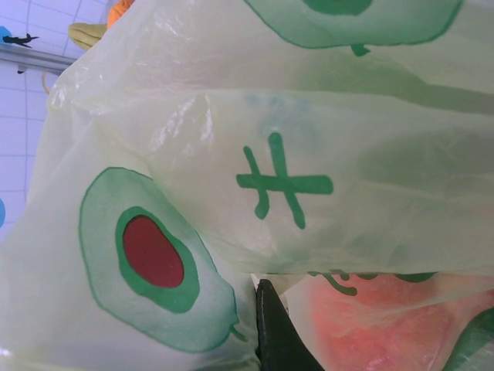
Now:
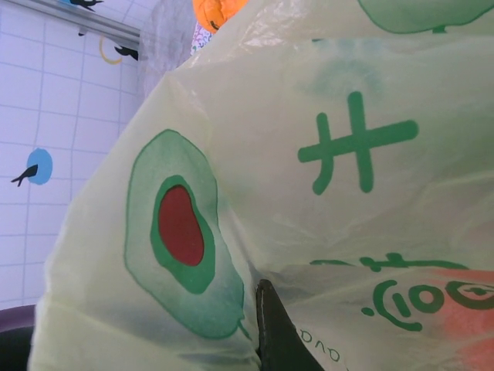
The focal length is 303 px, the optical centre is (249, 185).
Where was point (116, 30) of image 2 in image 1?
[58, 64]
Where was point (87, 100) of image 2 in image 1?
[36, 137]
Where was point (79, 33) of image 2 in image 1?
[19, 71]
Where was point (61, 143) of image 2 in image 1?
[12, 185]
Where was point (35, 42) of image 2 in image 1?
out of view
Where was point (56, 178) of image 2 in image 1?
[11, 222]
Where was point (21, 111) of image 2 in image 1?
out of view
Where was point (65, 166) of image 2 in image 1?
[19, 208]
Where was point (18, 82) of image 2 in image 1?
out of view
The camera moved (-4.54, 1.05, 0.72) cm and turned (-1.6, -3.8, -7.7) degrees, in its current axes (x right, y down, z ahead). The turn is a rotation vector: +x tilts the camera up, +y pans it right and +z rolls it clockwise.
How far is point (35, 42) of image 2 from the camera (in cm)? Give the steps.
In image 1: out of view, so can't triangulate
Depth ≈ 68.7 cm
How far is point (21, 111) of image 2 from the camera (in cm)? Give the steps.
In image 1: out of view, so can't triangulate
Depth ≈ 67.1 cm
